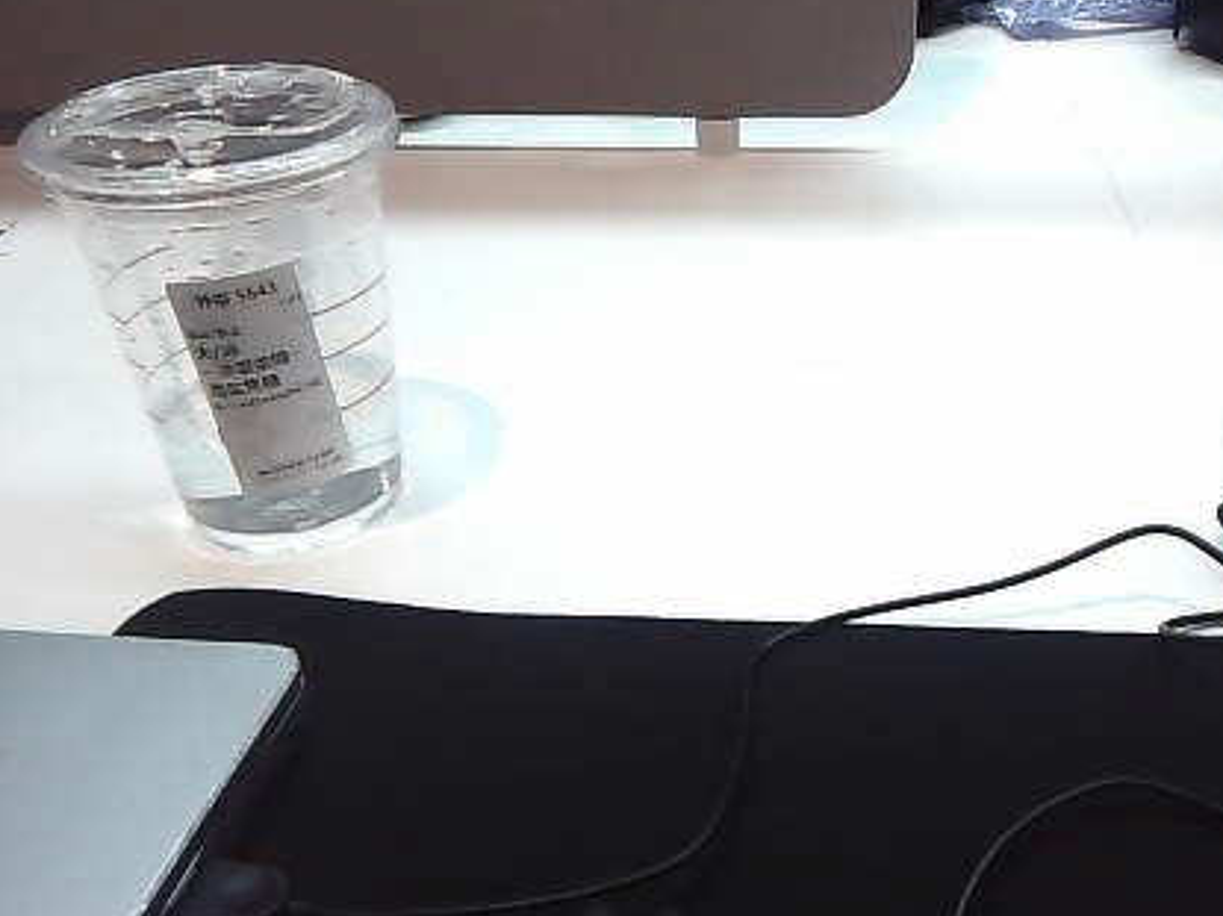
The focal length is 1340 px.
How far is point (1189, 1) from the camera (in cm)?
84.9
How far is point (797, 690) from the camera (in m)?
0.336
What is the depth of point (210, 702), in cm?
30.7
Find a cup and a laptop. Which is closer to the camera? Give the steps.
Cup: pixel (213, 189), depth: about 33.5 cm
Laptop: pixel (25, 790), depth: about 28.5 cm
Comparison: 28.5 < 33.5
Closer: laptop
